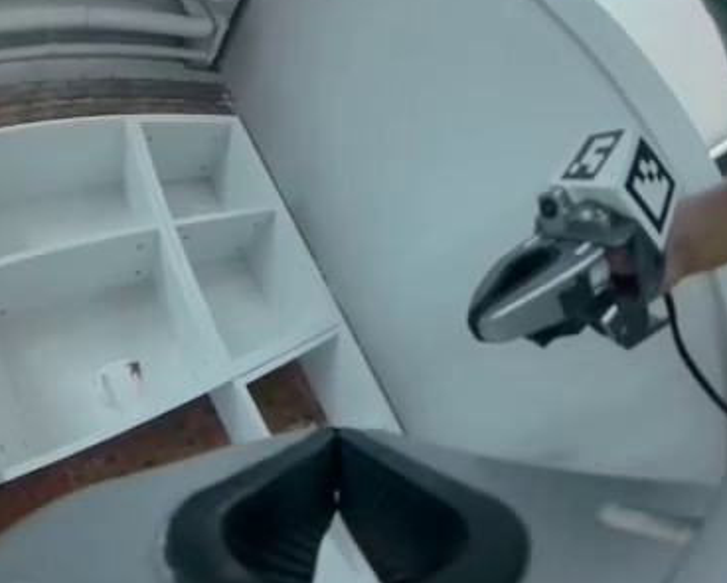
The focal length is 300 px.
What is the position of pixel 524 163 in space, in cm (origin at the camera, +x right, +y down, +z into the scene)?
(39.5, -30.5, 66.2)

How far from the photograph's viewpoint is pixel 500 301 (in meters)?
0.234

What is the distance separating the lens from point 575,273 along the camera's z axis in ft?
0.595

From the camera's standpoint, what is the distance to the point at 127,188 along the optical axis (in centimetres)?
64.1

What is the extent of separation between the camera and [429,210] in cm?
84.7

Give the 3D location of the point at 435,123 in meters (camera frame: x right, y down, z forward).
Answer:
(0.207, -0.456, 0.755)

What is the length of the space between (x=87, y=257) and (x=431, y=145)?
2.862ft

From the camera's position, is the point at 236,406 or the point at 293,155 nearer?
the point at 236,406

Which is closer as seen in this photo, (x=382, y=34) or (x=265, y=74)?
(x=382, y=34)

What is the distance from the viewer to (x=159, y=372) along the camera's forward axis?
1.978 feet

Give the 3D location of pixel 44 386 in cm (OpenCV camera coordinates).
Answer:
(-67.4, 21.3, 40.8)

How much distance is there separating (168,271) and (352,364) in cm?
47.7

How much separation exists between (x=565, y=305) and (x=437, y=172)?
70.2 centimetres

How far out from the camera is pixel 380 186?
919 mm

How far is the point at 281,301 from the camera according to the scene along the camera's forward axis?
2.708ft

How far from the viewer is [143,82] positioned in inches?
36.01

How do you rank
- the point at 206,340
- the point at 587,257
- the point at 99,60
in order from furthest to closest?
the point at 99,60 > the point at 206,340 > the point at 587,257

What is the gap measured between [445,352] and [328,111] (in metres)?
0.899

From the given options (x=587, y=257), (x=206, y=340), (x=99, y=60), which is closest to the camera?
(x=587, y=257)

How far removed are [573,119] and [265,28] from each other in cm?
120.4

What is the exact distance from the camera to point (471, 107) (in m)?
0.690

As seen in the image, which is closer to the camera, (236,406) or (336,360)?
(236,406)

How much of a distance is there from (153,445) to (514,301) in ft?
2.722
